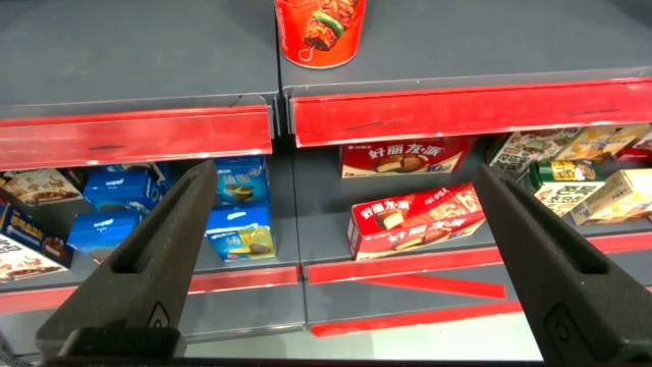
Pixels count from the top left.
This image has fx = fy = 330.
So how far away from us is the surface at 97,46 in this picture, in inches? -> 11.0 inches
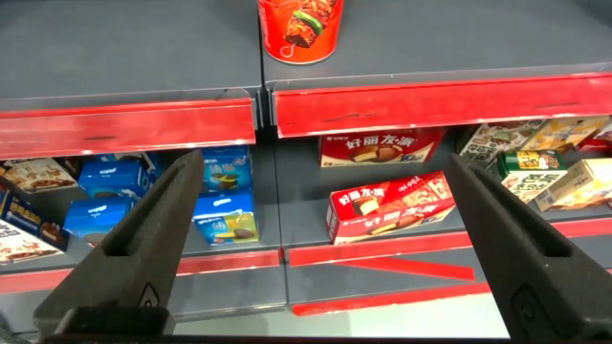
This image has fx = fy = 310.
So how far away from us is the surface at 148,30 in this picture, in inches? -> 11.5 inches
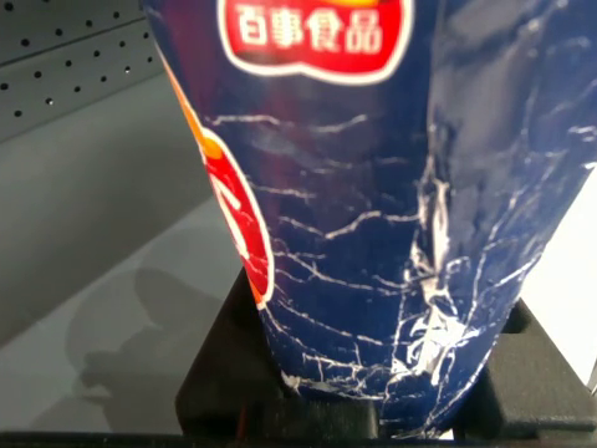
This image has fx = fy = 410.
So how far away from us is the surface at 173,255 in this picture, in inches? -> 11.5 inches
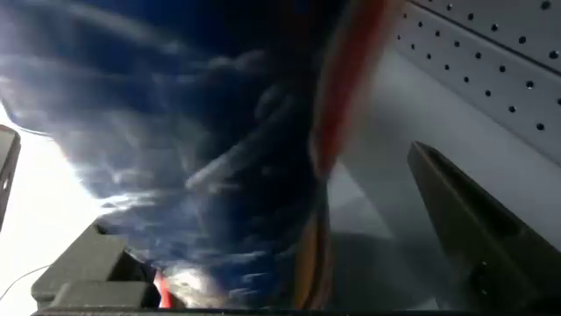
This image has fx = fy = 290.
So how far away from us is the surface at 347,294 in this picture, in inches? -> 7.2 inches
